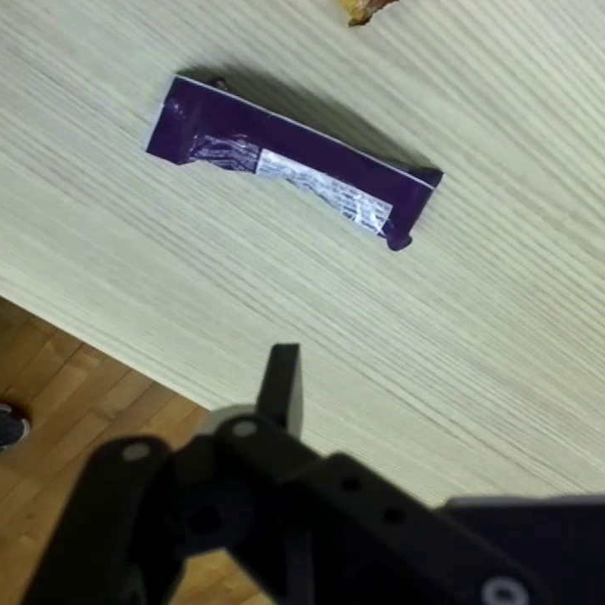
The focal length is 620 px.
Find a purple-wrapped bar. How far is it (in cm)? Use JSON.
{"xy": [296, 160], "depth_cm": 29.2}
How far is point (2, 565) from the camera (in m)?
1.845
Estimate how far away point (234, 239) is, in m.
0.350
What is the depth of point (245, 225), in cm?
34.5
